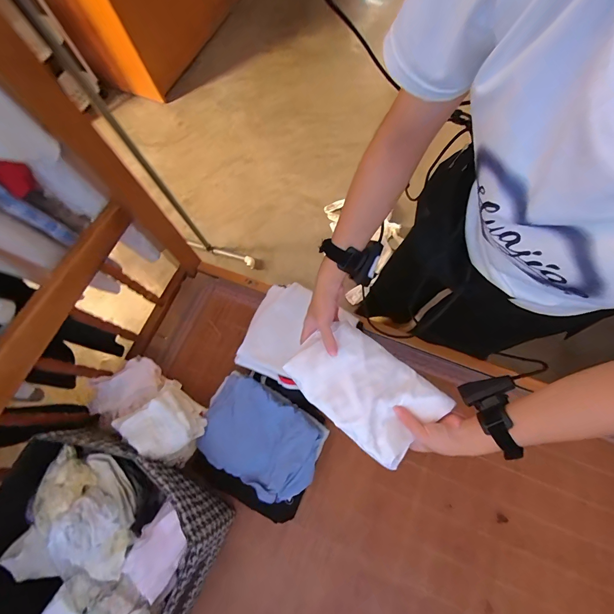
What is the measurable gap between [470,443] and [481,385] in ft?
0.267

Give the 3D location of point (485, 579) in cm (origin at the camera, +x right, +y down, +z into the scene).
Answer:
(36.5, 55.6, 65.0)

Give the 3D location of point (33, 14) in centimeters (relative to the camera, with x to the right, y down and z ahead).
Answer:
(-115.3, -123.3, 134.1)

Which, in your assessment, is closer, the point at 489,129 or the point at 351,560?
the point at 489,129

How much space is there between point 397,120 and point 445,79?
0.104 metres

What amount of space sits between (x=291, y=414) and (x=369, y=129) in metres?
1.414

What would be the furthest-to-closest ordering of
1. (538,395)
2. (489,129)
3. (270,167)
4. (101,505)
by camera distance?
(270,167) > (101,505) > (538,395) > (489,129)

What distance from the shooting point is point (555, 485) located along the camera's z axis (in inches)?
26.76

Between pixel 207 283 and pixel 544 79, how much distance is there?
84.0cm

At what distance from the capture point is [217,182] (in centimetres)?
147.2

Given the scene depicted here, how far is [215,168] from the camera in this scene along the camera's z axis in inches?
59.37

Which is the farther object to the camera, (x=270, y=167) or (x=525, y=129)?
(x=270, y=167)

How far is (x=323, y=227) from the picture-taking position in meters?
1.363

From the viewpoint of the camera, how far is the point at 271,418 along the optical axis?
68.8 cm

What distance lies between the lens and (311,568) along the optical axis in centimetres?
68.3

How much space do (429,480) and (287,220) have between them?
1093 millimetres

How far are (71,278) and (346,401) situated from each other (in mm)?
538

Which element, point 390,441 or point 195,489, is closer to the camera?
point 390,441

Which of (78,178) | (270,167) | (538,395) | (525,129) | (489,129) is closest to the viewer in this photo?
(525,129)

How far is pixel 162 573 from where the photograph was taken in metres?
0.592

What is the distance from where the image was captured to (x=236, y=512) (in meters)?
0.702

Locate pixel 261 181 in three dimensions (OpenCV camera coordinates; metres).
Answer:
(-0.212, -0.586, 1.486)

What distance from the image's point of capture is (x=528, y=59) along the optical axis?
189mm
